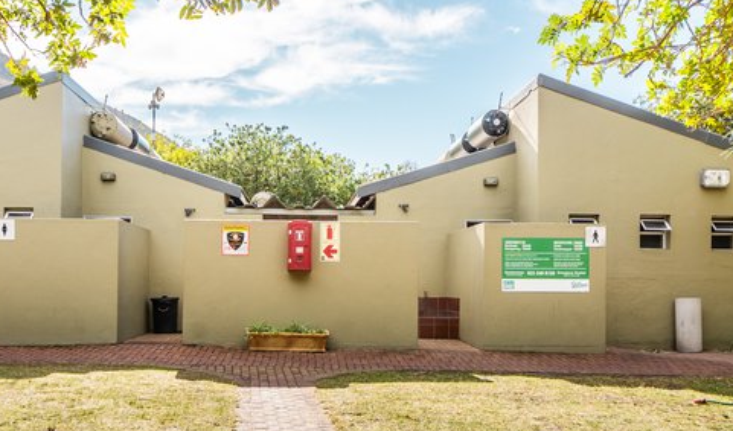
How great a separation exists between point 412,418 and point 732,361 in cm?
844

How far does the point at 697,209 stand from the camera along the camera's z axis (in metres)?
13.8

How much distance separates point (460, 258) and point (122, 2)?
366 inches

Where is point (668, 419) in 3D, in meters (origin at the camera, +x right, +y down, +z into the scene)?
(3.17, 2.21, 6.24)

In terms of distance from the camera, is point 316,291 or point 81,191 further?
point 81,191

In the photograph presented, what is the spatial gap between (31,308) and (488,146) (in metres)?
11.7

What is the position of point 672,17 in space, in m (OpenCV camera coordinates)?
(2.42, -1.55, 5.11)

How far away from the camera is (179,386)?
6879 millimetres

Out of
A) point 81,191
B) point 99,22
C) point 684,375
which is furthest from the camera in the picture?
point 81,191

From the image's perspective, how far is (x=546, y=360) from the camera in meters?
10.6

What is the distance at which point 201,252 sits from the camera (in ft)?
36.0

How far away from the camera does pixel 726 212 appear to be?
45.5 feet

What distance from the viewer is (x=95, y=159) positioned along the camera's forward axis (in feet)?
44.5

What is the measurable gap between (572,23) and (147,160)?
1082 cm

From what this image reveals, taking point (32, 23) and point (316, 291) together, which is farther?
point (316, 291)

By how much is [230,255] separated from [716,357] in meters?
9.98

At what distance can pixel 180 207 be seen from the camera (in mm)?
13428

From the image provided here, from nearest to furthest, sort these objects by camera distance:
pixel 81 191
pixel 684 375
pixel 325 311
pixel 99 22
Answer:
pixel 99 22, pixel 684 375, pixel 325 311, pixel 81 191

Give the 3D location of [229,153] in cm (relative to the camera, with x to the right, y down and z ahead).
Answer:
(-736, -317, 3001)

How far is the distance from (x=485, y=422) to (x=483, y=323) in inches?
226

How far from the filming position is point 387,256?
37.3ft

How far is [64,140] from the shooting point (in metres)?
12.6
